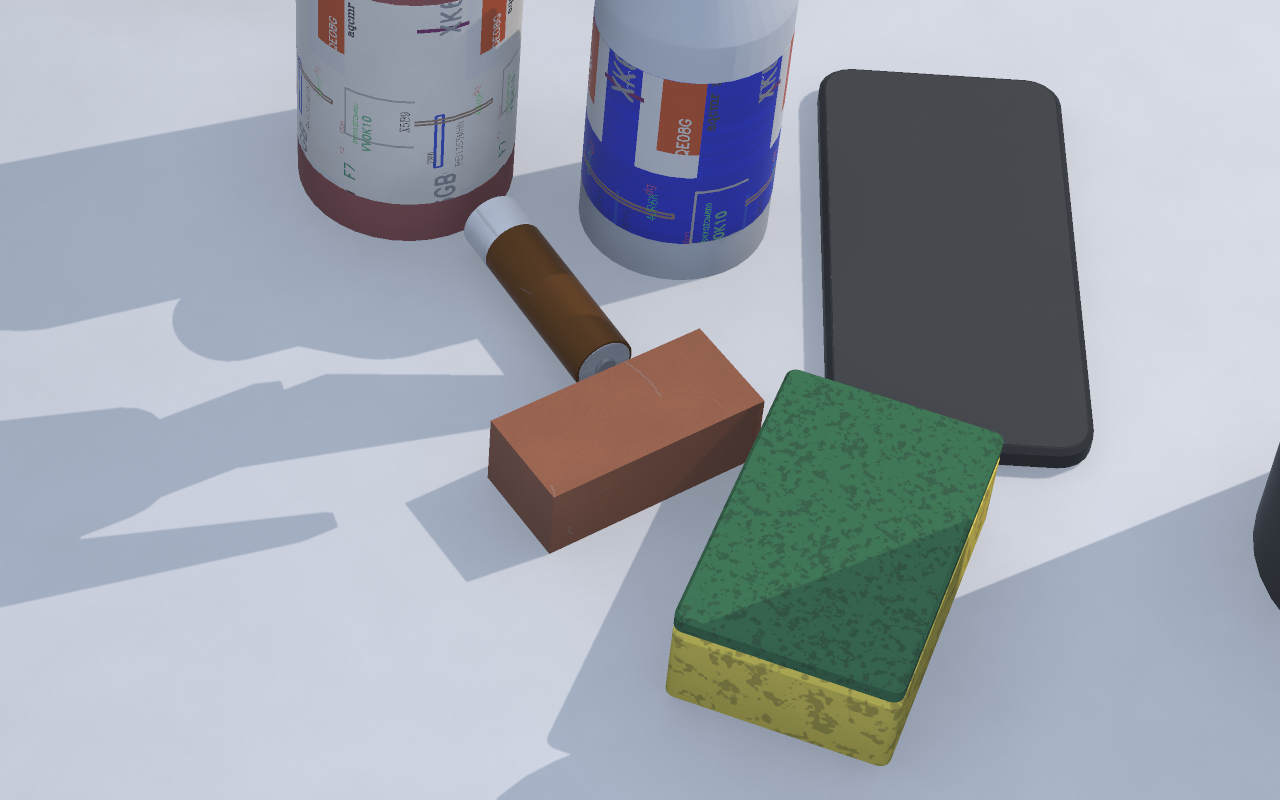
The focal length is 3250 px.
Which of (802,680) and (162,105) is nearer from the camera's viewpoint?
(802,680)

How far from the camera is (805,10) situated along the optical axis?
1032 mm

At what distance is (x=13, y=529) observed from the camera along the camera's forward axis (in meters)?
0.868

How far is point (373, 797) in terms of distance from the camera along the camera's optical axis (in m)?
0.818

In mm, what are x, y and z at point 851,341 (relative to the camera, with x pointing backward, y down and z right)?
(-925, -17, 60)

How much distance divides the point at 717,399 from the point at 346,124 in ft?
0.444

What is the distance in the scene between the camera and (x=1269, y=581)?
2.893ft

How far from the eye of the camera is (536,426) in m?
0.874

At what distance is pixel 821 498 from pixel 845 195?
14.4 cm

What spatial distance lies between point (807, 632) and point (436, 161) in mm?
195

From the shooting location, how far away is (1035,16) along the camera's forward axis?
103.8 cm

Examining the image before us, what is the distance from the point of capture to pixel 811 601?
2.712ft

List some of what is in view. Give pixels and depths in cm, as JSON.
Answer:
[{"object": "battery", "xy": [545, 289], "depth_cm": 91.7}, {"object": "block", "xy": [623, 439], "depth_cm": 87.3}]

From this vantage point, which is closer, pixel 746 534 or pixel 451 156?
pixel 746 534

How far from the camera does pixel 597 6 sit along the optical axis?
35.41 inches

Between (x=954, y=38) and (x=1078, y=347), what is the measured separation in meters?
0.142

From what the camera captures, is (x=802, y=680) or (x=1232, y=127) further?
(x=1232, y=127)

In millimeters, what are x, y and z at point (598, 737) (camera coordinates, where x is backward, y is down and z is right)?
(-836, 87, -11)
